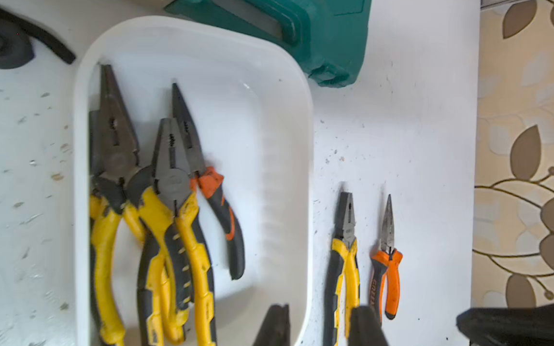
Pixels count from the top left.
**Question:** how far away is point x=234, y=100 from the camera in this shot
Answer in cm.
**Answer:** Approx. 29.5 cm

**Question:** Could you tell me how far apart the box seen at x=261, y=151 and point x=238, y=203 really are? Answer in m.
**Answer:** Approx. 0.050 m

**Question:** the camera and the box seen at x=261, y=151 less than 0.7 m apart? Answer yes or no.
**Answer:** Yes

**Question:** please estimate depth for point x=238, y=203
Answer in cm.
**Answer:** Approx. 31.3 cm

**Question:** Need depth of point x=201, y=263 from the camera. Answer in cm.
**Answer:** Approx. 25.8 cm

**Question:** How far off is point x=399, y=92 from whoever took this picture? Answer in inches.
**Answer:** Approx. 17.7 in

